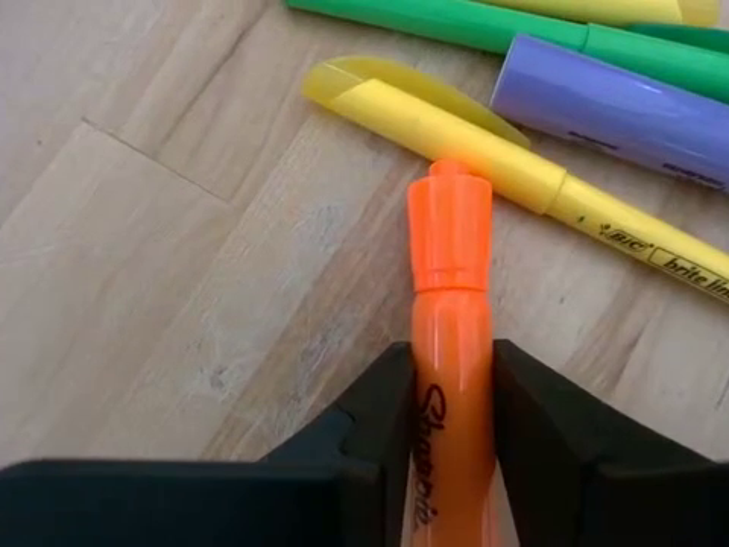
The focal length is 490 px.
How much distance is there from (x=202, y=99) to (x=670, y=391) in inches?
4.53

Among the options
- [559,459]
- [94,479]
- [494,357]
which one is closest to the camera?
[94,479]

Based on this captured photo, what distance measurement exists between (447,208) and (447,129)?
1.8 cm

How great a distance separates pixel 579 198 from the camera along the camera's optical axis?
0.317ft

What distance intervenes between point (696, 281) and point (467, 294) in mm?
48

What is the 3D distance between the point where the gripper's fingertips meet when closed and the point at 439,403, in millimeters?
20

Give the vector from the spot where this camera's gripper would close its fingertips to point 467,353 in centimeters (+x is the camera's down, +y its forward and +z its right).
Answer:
(-0.4, -1.8, 0.1)

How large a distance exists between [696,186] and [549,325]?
1.79 inches

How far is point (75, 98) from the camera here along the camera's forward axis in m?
0.106

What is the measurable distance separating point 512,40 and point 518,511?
9.0 centimetres

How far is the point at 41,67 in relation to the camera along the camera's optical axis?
0.349ft

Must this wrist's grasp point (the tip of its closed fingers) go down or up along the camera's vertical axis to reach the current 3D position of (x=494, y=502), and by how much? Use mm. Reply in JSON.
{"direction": "down", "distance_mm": 24}

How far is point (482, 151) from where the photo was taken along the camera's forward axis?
99mm

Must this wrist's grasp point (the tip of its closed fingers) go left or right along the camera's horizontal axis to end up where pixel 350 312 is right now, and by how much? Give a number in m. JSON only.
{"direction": "left", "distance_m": 0.020}

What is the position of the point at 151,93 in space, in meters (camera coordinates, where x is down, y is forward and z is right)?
(-0.038, 0.106, -0.044)

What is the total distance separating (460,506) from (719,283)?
68 mm

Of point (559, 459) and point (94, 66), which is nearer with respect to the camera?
point (559, 459)

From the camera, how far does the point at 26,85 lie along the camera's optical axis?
0.106 m

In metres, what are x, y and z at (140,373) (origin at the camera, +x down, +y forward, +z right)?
(0.020, 0.100, -0.044)

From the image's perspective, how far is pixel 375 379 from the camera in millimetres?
84

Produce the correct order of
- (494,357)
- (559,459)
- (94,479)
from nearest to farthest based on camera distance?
(94,479) → (559,459) → (494,357)

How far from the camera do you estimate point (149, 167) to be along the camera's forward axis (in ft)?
0.342

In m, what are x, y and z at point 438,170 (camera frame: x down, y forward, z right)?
(-0.021, 0.100, 0.015)

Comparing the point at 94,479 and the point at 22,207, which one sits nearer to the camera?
the point at 94,479

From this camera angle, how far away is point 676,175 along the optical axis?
9.9 centimetres

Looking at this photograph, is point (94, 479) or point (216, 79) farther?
point (216, 79)

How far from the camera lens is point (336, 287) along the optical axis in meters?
0.103
